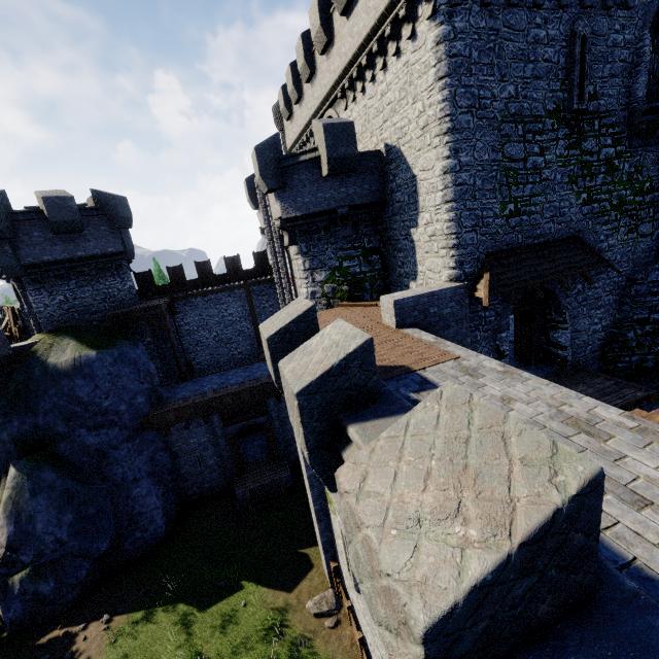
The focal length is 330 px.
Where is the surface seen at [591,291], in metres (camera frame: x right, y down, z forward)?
(11.04, -1.58, 13.88)

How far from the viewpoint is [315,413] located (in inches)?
180

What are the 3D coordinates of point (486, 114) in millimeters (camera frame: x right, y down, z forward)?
(5060, -6918, 10617)

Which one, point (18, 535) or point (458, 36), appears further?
point (18, 535)

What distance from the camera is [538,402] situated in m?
5.93

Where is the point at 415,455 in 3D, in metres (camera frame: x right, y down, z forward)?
(0.66, 0.97, 2.53)

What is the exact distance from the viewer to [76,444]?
15.8 metres

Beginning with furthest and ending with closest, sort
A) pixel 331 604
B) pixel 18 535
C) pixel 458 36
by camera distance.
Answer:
pixel 18 535 → pixel 331 604 → pixel 458 36

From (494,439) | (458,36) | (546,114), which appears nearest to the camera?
(494,439)

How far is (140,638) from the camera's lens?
12312 millimetres

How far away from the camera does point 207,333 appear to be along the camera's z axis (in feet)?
78.1

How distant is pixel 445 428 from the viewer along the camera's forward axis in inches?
102

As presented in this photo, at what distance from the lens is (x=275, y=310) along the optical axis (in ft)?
81.9

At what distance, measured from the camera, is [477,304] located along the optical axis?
40.0 feet

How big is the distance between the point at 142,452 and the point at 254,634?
9668mm

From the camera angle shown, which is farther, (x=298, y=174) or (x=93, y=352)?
(x=93, y=352)

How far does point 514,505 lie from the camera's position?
189 centimetres

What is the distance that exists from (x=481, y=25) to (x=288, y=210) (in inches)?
364

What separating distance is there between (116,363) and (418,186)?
54.7 ft

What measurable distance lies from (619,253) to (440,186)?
354 inches

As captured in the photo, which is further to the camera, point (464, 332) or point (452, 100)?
point (464, 332)

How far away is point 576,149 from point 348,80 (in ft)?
32.5

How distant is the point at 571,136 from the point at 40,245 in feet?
79.3
